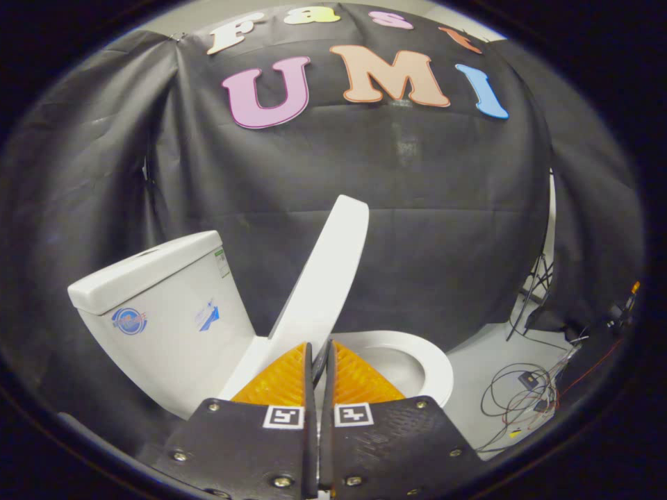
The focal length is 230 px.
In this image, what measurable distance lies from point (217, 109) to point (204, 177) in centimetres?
28.3

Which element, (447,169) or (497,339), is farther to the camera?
(497,339)

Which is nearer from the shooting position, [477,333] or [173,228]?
[173,228]

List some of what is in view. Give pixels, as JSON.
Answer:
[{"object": "seat ring", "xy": [432, 368]}, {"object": "tank", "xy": [167, 313]}, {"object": "toilet lid", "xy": [326, 278]}]

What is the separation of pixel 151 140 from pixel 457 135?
3.186 ft

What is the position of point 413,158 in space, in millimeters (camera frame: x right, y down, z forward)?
(215, -278, 534)

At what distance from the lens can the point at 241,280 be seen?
2.200 feet

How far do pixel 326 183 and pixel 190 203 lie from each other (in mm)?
423

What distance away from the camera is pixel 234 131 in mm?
552

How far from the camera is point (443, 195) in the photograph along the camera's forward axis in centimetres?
55.0

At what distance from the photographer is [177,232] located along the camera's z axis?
1.897 feet

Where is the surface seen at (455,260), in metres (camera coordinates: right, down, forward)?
(0.353, 0.030, 0.592)

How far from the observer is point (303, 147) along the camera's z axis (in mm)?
554

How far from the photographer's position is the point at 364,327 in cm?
69.4

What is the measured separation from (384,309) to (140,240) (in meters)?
0.774

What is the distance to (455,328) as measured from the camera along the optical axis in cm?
66.7

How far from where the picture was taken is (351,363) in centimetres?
11.3
